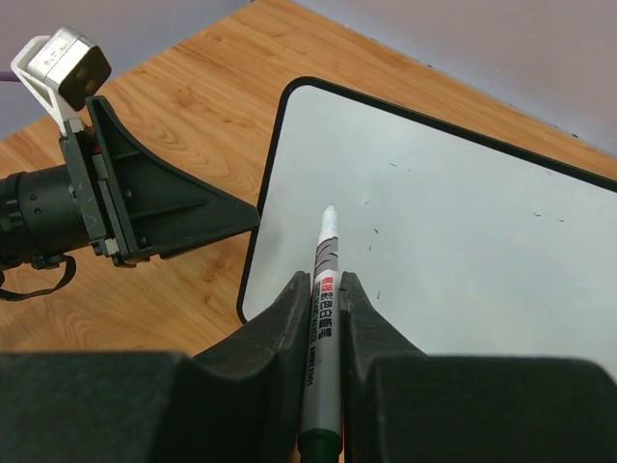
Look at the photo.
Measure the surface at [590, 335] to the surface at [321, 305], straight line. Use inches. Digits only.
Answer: 8.4
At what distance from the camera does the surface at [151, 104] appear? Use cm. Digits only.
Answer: 54.8
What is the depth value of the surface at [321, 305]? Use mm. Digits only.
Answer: 113
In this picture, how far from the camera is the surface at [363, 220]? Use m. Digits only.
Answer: 0.281
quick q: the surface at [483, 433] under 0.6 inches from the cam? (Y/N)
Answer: N
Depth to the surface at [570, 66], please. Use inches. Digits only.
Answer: 18.9
